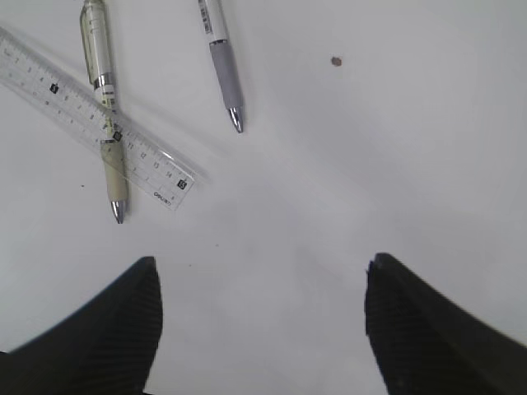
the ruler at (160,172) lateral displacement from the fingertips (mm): left by 60
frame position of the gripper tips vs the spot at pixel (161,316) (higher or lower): higher
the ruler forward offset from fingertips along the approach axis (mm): 131
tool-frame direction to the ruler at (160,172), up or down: down
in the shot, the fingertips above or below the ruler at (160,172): below
